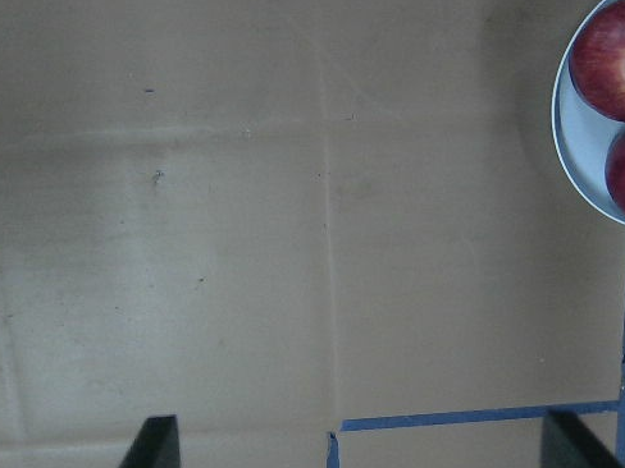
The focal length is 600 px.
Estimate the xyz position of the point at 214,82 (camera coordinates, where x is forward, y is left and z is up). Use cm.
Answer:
(40.7, 6.8, 10.5)

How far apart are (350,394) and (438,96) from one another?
0.780 ft

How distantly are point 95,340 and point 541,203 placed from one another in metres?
0.348

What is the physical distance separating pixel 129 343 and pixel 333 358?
15.6 cm

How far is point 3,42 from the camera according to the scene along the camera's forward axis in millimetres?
395

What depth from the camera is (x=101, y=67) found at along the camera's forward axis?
1.318 feet

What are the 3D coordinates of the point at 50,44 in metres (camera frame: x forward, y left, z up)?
(0.397, 0.177, 0.128)

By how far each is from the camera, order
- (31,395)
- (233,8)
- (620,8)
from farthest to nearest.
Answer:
(31,395), (233,8), (620,8)

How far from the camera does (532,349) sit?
46.8 centimetres

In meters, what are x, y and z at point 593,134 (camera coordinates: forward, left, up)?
(0.418, -0.199, 0.070)

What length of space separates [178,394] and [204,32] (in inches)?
10.70

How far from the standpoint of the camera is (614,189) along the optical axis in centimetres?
40.3

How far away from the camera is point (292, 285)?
447 millimetres

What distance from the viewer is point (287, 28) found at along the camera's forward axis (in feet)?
1.312

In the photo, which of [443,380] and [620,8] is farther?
[443,380]

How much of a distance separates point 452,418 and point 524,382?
64 mm

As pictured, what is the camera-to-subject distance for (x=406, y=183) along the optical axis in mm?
431

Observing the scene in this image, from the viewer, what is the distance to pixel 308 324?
0.455 metres

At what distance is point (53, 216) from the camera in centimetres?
42.6

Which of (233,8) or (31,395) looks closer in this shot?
(233,8)

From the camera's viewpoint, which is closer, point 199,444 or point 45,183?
point 45,183

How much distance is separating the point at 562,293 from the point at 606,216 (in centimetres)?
6.6

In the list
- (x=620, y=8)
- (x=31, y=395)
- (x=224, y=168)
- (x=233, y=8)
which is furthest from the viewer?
(x=31, y=395)
